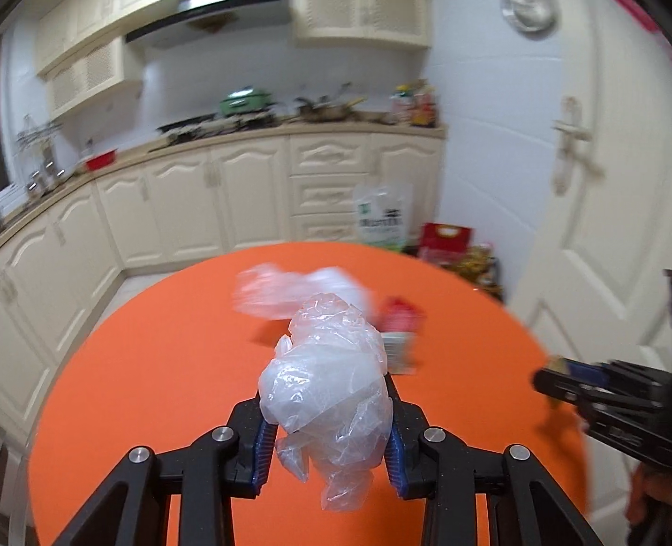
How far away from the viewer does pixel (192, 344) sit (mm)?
318 millimeters
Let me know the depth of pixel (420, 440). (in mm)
74 millimeters
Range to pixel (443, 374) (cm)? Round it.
28 centimeters
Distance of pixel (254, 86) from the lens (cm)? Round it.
164 centimeters
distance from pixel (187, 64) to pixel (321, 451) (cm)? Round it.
229 centimeters
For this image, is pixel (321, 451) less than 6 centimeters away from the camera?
no
